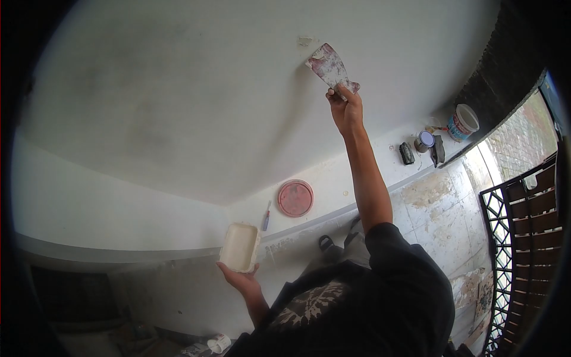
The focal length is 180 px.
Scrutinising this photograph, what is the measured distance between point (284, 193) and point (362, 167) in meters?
0.602

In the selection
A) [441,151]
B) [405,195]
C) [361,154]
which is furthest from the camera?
[405,195]

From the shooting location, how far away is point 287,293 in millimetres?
404

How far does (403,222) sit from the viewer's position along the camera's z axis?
124.9 cm

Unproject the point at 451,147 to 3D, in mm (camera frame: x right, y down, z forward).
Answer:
(980, -212, 767)

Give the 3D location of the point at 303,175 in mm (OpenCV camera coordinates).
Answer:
(68, -38, 965)

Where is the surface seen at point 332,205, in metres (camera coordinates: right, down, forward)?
(0.214, 0.112, 0.896)

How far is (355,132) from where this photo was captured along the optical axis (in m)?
0.369

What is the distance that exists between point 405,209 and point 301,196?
97.0 cm

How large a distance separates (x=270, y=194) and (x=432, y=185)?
4.549 ft

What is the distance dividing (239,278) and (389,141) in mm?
963

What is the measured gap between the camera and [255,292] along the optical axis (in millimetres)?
387

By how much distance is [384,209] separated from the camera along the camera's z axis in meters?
0.362

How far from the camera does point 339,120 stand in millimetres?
393

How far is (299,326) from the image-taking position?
0.213 m

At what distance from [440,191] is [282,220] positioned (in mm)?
1403

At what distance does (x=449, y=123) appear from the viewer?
766 millimetres

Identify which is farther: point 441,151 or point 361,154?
point 441,151

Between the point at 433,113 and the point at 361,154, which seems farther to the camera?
the point at 433,113

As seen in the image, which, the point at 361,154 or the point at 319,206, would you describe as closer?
the point at 361,154

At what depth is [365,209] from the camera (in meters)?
0.385

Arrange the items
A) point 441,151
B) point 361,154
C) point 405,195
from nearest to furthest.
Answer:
point 361,154 < point 441,151 < point 405,195

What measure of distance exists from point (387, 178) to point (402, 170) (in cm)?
10.6
